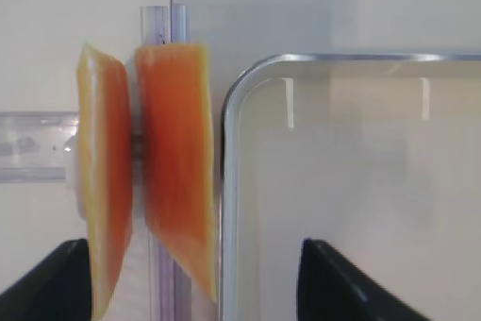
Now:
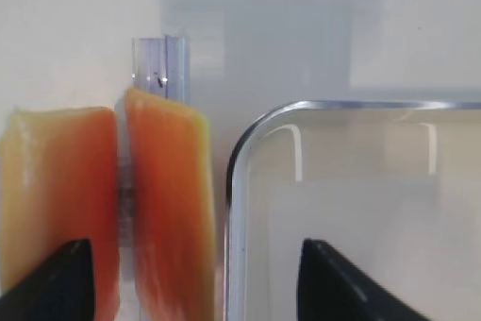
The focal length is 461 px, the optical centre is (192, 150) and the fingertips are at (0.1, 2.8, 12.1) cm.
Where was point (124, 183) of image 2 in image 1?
[135, 130]
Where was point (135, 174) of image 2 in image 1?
[145, 119]
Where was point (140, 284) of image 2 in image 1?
[150, 215]
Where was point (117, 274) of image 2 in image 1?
[131, 208]
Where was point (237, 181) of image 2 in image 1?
[229, 128]
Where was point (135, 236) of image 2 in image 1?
[145, 174]
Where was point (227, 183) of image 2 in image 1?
[221, 128]
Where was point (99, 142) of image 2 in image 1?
[121, 89]
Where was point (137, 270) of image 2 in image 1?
[147, 204]
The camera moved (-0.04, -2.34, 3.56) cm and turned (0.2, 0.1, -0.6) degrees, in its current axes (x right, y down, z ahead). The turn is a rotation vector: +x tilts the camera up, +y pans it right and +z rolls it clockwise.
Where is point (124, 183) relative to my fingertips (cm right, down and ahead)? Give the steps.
In image 1: (135, 130)
Lens distortion: small
Without the rotation = (135, 130) rotated by (-0.2, -0.1, 0.6) degrees = (134, 131)
Disparity in y = 131 - 183 = -52 px
Pixels from centre = 131 - 150 = -19 px
Depth = (focal length · move down - pixels from centre · move ahead) / disparity = (461 · (-2.34) - (-19) · 3.56) / (-52) = (-1078.74 - (-67.64)) / (-52) = -1011.1 / (-52) = 19.4 cm
Right of the camera = (x - centre x) · depth / focal length = (124 - 192) · 19.4 / 461 = -2.9 cm
Down from the camera = (y - centre y) · depth / focal length = (183 - 150) · 19.4 / 461 = 1.4 cm
Offset = (right, down, depth) - fingertips = (-2.9, 1.4, 19.4) - (0.1, 2.8, 12.1) = (-3.0, -1.4, 7.3) cm
Would closing now pinch that exact spot? no
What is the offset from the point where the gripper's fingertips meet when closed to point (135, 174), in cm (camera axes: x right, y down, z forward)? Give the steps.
In image 1: (145, 119)
Lens distortion: small
Without the rotation = (145, 119) rotated by (-0.2, -0.1, 0.6) degrees = (145, 120)
Disparity in y = 120 - 174 = -54 px
Pixels from centre = 120 - 150 = -30 px
Depth = (focal length · move down - pixels from centre · move ahead) / disparity = (461 · (-2.34) - (-30) · 3.56) / (-54) = (-1078.74 - (-106.8)) / (-54) = -971.94 / (-54) = 18.0 cm
Right of the camera = (x - centre x) · depth / focal length = (135 - 192) · 18.0 / 461 = -2.2 cm
Down from the camera = (y - centre y) · depth / focal length = (174 - 150) · 18.0 / 461 = 0.9 cm
Offset = (right, down, depth) - fingertips = (-2.2, 0.9, 18.0) - (0.1, 2.8, 12.1) = (-2.3, -1.9, 5.9) cm
Would closing now pinch that exact spot? no
